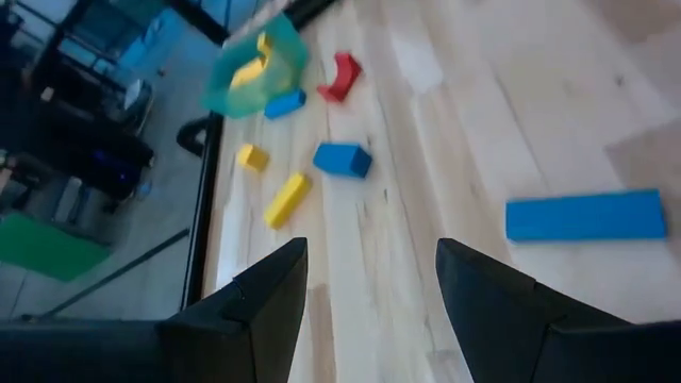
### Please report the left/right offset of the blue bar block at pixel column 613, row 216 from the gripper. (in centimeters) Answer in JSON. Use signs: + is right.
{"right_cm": 16}

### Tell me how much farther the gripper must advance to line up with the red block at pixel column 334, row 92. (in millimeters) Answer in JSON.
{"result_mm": 374}

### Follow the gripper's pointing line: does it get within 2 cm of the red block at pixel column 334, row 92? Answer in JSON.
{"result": false}

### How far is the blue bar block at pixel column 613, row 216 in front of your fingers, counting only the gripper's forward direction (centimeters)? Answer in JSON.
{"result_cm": 11}

